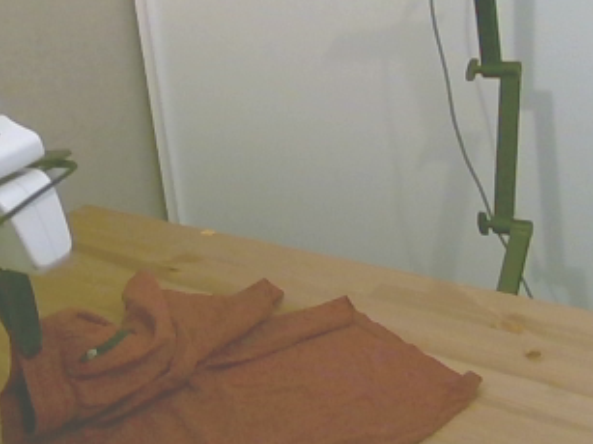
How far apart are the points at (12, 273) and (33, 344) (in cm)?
7.5
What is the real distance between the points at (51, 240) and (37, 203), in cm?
3.0
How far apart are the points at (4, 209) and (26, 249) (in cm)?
3.5
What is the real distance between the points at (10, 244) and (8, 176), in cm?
5.4
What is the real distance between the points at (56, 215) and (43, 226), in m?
0.01
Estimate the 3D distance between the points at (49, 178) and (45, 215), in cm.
2.9
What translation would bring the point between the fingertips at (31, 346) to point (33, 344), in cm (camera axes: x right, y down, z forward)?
0.4, -0.4, -0.8
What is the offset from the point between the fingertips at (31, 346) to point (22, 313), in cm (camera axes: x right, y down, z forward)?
-0.3, -3.5, -2.2
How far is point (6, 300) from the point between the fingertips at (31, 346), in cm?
5.8
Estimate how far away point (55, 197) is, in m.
0.58
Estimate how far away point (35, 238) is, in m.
0.57
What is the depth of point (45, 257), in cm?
57.3
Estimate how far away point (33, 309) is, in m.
0.66
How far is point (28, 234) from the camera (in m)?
0.56
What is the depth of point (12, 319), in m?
0.66
